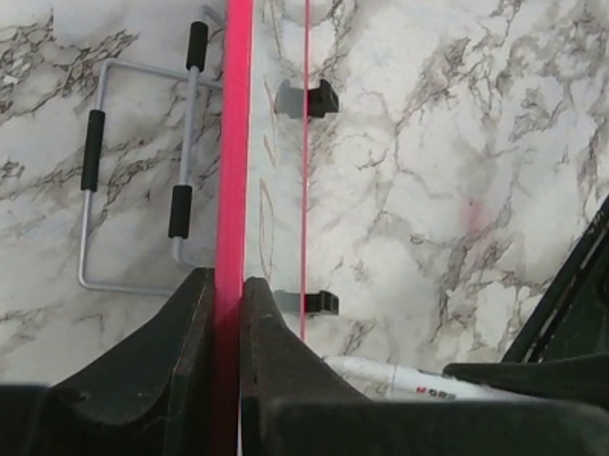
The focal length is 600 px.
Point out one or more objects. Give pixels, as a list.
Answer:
- wire stand (92, 153)

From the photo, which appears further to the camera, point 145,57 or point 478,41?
point 478,41

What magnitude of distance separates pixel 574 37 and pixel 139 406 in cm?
66.7

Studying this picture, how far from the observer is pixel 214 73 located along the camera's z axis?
427 mm

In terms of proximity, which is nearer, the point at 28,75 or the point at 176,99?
the point at 28,75

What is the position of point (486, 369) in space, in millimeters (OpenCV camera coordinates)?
(69, 54, 237)

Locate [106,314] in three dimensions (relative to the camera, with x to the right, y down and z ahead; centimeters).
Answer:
(-12.3, 5.4, 36.2)

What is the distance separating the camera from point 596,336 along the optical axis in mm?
562

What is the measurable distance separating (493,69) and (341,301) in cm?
27.5

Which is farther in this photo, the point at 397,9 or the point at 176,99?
the point at 397,9

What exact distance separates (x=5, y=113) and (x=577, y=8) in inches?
22.48

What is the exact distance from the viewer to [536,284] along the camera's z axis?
54.0 centimetres

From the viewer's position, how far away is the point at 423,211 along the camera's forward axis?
1.622 feet

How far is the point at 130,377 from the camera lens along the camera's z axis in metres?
0.08

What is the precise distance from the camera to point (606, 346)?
56.4cm

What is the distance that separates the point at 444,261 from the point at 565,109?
22.5cm

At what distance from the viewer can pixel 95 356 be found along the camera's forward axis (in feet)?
1.16

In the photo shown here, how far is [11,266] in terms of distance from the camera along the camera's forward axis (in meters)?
0.34
